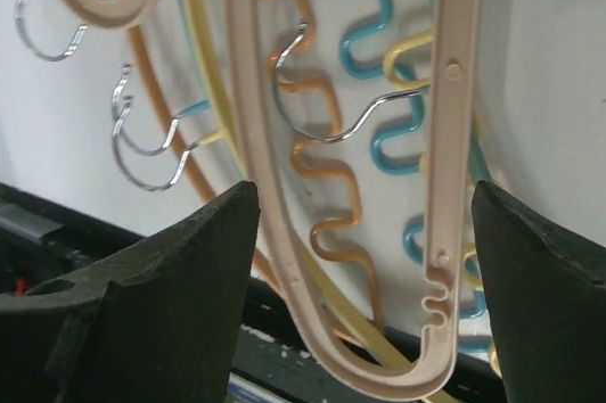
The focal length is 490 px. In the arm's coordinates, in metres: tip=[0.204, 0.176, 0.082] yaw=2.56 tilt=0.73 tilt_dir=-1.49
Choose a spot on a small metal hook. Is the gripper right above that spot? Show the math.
Small metal hook: at (201, 107)
Going straight down, the gripper lands at: (426, 140)
Gap right in the picture ≈ -0.136 m
Gap up in the picture ≈ -0.009 m, after correcting for the viewing angle (in raw pixels, the point is above the landing spot)
Picture right, in the arm's axes = (cos(yaw), sin(yaw)) = (cos(2.56), sin(2.56)) = (-0.836, 0.549)
Picture up, in the arm's axes = (-sin(yaw), cos(yaw)) = (-0.549, -0.836)
Move = gap right * picture right + gap up * picture up = -0.136 * (-0.836, 0.549) + (-0.009) * (-0.549, -0.836) = (0.119, -0.067) m
Goal = tip + move = (0.204, 0.176) + (0.119, -0.067) = (0.323, 0.109) m
Distance to move = sqrt(0.119^2 + (-0.067)^2) = 0.137 m
Lined up (within 0.02 m)? 0.137 >= 0.02, so no
